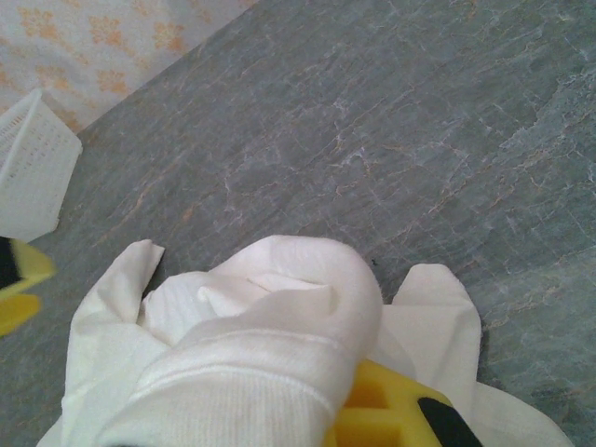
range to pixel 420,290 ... 22 centimeters
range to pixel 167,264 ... 40 centimeters
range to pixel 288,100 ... 41 centimeters
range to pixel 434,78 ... 31 centimeters
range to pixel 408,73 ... 33 centimeters
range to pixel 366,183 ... 30 centimeters
